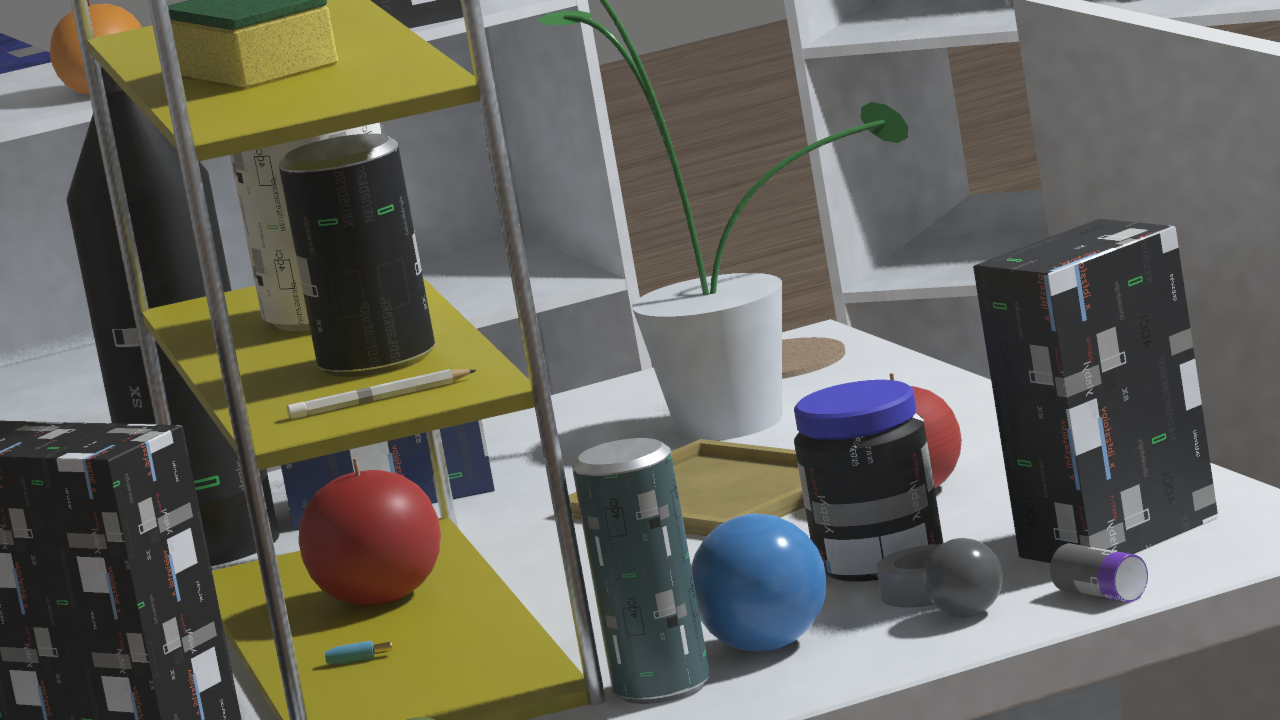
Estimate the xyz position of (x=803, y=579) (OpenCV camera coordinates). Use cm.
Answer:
(8.8, 11.8, 267.5)

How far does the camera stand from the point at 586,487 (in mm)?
2628

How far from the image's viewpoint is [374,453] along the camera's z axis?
121.98 inches

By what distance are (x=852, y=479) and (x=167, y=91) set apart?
0.473m

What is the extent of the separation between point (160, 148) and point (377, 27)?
260mm

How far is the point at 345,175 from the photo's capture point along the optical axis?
2694mm

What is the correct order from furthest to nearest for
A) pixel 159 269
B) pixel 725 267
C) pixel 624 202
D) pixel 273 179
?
1. pixel 624 202
2. pixel 725 267
3. pixel 159 269
4. pixel 273 179

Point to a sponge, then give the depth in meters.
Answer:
(251, 40), 2.686 meters

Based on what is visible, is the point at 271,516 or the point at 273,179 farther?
the point at 271,516

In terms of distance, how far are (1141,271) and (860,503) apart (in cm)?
20.3

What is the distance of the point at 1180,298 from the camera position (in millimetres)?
2767

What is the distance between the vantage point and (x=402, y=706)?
2696mm

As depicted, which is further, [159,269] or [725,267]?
[725,267]

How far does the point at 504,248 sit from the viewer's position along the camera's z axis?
14.262 feet

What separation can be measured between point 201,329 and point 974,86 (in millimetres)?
4291

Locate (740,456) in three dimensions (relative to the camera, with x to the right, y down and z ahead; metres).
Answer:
(0.062, 0.059, 3.078)

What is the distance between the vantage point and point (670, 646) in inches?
104.03

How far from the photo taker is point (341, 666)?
278.5 cm

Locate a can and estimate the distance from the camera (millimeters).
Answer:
[641, 570], 2630 millimeters
